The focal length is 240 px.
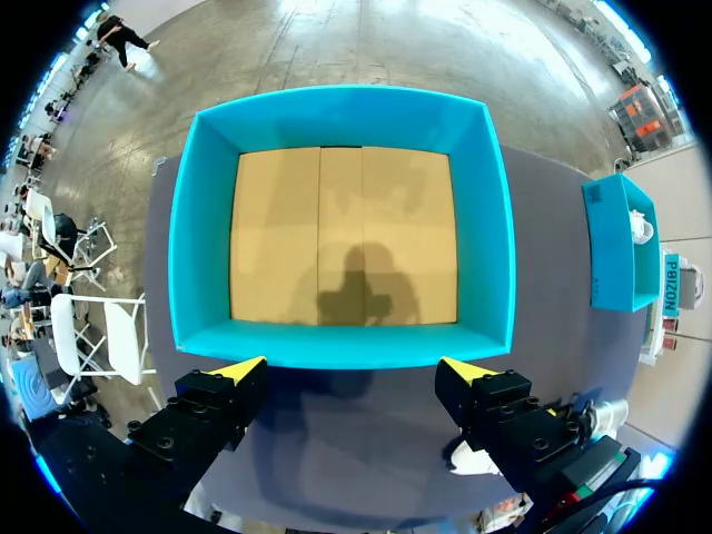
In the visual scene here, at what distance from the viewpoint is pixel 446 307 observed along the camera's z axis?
339 mm

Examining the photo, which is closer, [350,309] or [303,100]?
[303,100]

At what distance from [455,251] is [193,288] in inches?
14.66

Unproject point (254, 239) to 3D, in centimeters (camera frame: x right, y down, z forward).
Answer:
(-15.4, -5.1, 33.8)

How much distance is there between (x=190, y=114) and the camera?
1108 mm

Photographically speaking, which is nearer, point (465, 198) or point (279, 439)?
point (465, 198)

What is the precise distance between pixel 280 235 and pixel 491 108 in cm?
171.1

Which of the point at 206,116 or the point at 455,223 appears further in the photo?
the point at 455,223

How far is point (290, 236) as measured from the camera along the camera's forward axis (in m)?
0.338

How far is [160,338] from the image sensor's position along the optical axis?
13.36 inches

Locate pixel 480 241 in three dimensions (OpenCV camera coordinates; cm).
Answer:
(16.1, -3.9, 26.9)

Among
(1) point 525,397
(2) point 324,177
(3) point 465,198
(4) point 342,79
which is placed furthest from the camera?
(4) point 342,79

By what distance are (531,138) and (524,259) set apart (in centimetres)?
155.9

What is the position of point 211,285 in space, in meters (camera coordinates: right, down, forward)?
(-0.199, 0.018, 0.286)

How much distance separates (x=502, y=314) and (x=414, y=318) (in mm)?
144

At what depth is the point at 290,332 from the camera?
11.66 inches

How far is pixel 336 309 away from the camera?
33.9 cm

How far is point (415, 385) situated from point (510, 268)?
9.49 inches

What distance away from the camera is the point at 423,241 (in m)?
0.339

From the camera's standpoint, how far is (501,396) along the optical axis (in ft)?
0.209

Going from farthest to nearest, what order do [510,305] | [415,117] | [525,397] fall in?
[415,117], [510,305], [525,397]

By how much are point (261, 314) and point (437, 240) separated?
0.953 ft

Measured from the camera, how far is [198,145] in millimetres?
220
